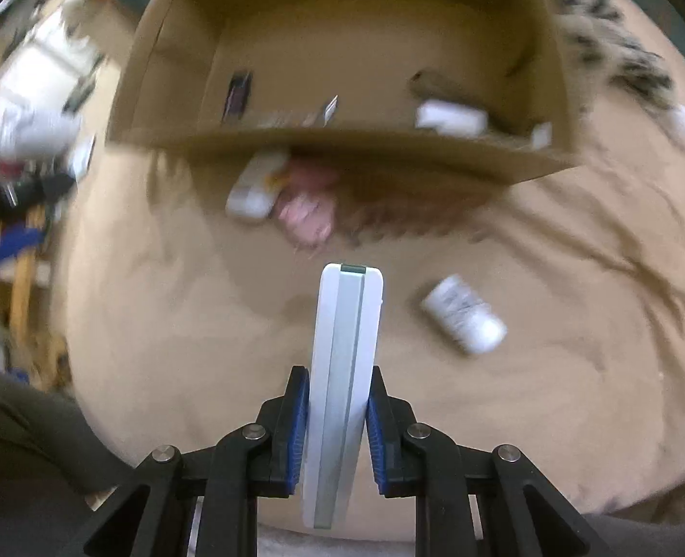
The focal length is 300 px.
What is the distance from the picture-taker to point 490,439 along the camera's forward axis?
0.170 m

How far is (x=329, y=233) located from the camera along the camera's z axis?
18.8 centimetres

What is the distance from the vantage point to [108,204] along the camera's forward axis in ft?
0.661

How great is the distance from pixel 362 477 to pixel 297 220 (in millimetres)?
171

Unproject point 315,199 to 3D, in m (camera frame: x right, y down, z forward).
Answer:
(-0.017, -0.051, 0.187)

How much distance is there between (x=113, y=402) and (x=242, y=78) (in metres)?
0.304

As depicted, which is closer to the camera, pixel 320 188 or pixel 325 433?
pixel 325 433

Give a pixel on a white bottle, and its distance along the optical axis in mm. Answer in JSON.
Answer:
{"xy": [463, 314], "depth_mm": 169}

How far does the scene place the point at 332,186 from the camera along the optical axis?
0.621ft

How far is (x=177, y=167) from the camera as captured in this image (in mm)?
199

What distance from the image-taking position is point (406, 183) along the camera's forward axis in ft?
0.612

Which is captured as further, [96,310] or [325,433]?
[96,310]

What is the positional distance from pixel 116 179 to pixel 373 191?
231 millimetres

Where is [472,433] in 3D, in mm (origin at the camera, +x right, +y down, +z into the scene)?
(90, 107, 171)

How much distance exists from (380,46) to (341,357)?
250 millimetres

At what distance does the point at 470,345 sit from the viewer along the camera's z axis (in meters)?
0.170

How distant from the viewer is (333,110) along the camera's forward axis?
194 millimetres
